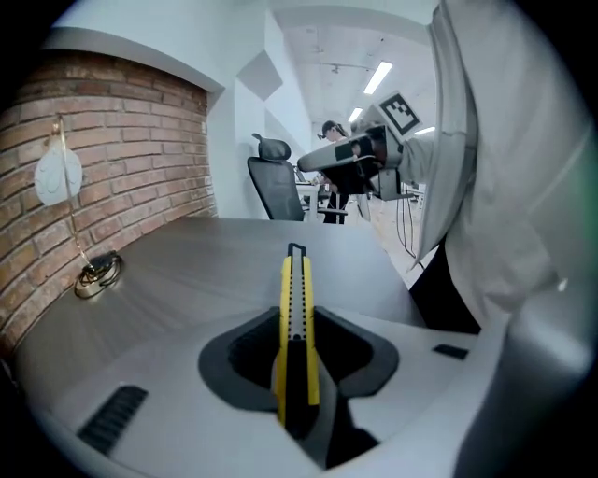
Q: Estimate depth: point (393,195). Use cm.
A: About 18.9 cm
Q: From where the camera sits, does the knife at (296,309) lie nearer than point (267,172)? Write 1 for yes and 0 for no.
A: 1
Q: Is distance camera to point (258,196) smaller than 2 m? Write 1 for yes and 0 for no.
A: 1
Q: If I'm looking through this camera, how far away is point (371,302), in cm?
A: About 19.3 cm
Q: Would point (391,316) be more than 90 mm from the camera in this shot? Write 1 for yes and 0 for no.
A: 1
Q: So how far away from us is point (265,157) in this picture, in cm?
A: About 71.7 cm
